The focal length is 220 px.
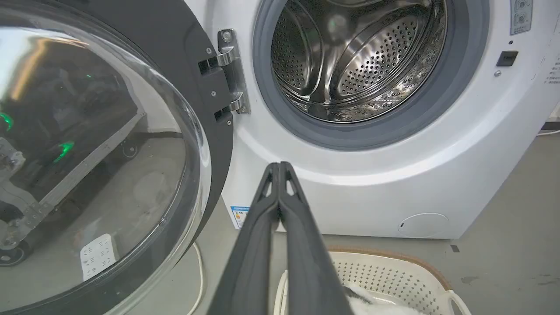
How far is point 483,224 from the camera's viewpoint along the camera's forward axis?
58.7 centimetres

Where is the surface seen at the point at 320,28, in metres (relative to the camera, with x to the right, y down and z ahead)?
(0.115, -0.330, 0.561)

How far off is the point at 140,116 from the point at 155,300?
1.835 feet

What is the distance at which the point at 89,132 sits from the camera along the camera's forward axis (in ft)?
0.64

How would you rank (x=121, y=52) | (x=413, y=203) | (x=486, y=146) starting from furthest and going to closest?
(x=413, y=203) → (x=486, y=146) → (x=121, y=52)

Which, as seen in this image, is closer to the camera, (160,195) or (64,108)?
(64,108)

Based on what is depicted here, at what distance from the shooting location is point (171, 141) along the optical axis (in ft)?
0.82

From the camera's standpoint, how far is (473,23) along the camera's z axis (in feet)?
0.88

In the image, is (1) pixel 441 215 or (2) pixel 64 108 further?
(1) pixel 441 215

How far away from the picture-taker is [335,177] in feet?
1.53

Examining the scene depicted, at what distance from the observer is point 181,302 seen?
52.3 centimetres

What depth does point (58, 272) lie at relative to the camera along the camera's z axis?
227 millimetres

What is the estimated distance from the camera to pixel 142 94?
0.624 feet

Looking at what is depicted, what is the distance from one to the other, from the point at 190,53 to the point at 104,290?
0.986 ft

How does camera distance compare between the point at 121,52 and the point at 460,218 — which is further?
the point at 460,218

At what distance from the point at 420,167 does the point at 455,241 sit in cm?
33.1

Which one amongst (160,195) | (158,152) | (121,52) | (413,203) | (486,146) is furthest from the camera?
(413,203)

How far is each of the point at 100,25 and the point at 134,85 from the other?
0.07 meters

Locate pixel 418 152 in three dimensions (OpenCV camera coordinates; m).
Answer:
(0.270, -0.001, 0.405)

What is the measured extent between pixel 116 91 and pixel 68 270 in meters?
0.22

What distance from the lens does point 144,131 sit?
224mm

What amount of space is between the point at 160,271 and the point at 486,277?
2.308 feet

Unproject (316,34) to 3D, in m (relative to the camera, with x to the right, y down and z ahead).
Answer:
(0.106, -0.318, 0.572)
